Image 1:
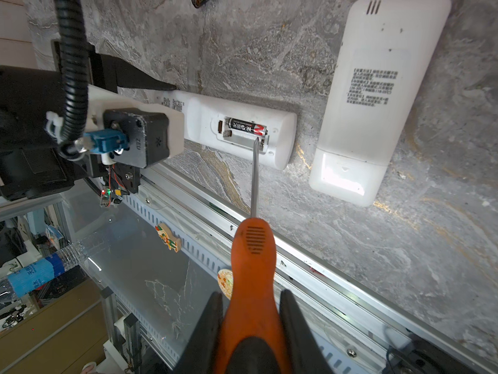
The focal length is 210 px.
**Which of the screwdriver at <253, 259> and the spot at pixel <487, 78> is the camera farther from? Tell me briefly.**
The spot at pixel <487, 78>, by depth.

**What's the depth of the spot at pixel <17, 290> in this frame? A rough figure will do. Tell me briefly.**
The camera is 53 cm from the spot at pixel <17, 290>.

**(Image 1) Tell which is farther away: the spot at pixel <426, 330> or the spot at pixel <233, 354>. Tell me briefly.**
The spot at pixel <426, 330> sits farther back.

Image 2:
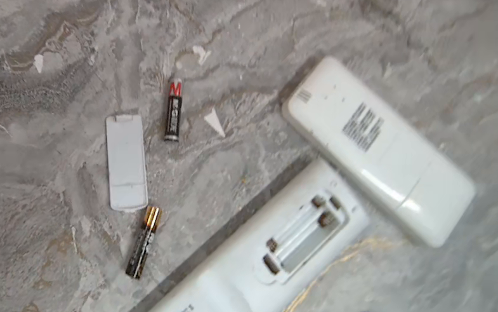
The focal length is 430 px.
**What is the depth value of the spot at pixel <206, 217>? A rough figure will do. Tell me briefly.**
That's 30 cm.

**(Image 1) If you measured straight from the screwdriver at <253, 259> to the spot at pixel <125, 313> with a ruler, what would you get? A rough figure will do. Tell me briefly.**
Around 76 cm, point to point.

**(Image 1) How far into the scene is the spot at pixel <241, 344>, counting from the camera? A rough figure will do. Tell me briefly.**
Somewhere near 7 cm.

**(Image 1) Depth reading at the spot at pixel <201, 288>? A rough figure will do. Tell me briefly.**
36 cm, roughly.

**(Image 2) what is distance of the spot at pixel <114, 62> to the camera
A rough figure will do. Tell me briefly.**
It's roughly 29 cm from the lens.

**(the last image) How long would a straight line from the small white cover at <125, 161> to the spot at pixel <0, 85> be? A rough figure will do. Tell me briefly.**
They're about 10 cm apart.

